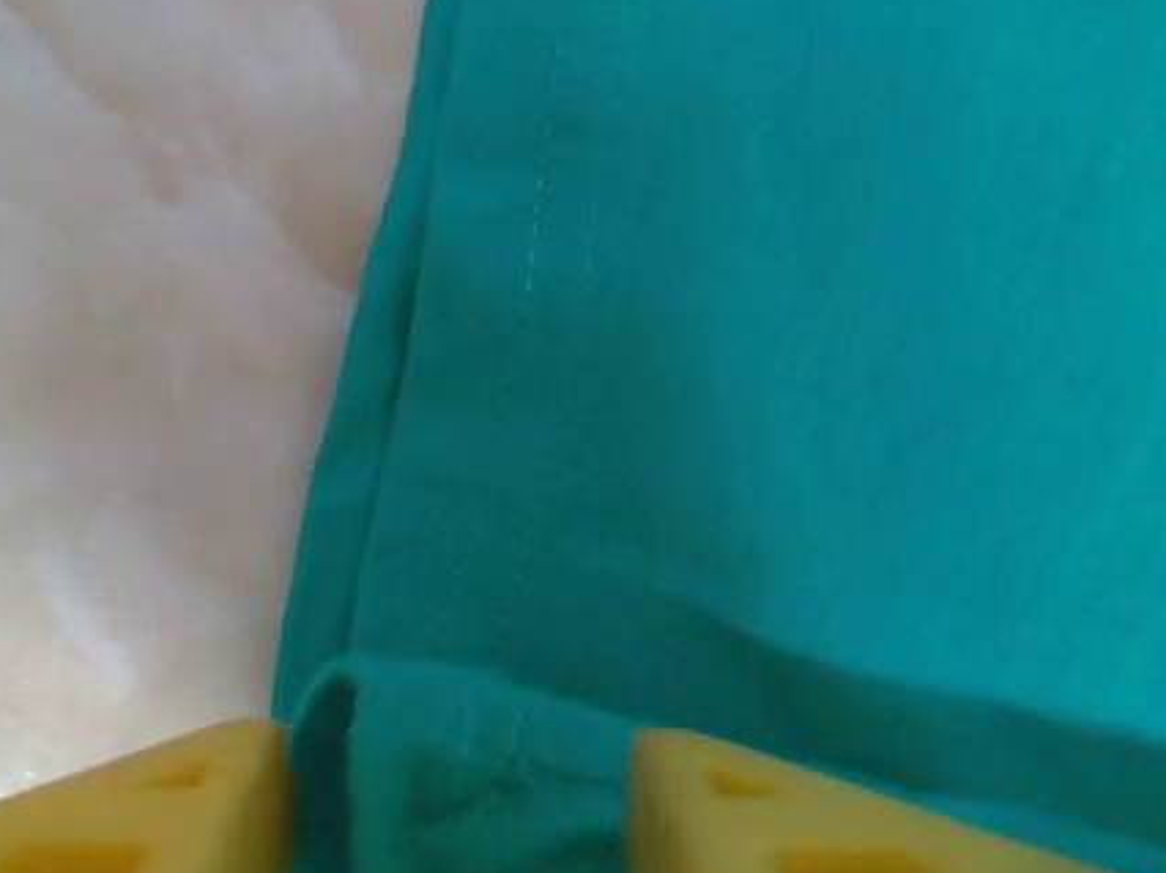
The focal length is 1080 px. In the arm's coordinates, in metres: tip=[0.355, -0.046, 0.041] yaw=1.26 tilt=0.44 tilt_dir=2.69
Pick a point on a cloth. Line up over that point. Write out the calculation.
Cloth: pixel (841, 379)
Where the gripper would land: (449, 722)
Offset right in the picture ≈ 0.045 m
Offset up in the picture ≈ 0.034 m
Picture right, in the arm's axes = (cos(yaw), sin(yaw)) = (cos(1.26), sin(1.26)) = (0.306, 0.952)
Picture up, in the arm's axes = (-sin(yaw), cos(yaw)) = (-0.952, 0.306)
Move = offset right × picture right + offset up × picture up = 0.045 × (0.306, 0.952) + 0.034 × (-0.952, 0.306) = (-0.019, 0.053) m
New position = tip + move = (0.355, -0.046) + (-0.019, 0.053) = (0.336, 0.007) m
Distance to move = √((-0.019)² + 0.053²) = 0.056 m
Lined up to begin with (within 0.02 m)? 0.056 ≥ 0.02, so no
